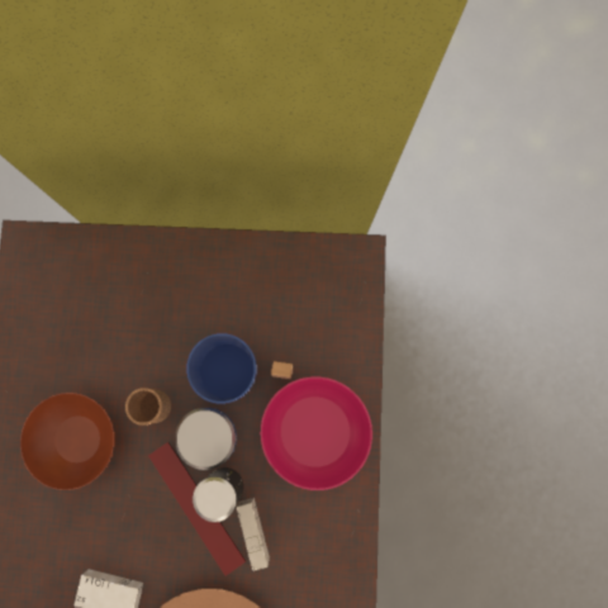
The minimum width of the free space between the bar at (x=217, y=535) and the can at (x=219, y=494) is 0.7 cm.
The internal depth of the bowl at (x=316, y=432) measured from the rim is 3.8 cm.
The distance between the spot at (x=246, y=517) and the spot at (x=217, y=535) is 7.1 cm.
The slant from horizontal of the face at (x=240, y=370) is 0°.
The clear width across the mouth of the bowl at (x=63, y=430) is 13.1 cm.
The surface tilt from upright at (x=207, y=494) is 90°.
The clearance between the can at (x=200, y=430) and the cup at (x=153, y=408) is 2.3 cm.
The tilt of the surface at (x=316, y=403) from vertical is 88°.
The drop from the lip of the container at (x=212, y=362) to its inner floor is 7.9 cm.
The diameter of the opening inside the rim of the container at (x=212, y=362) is 8.9 cm.
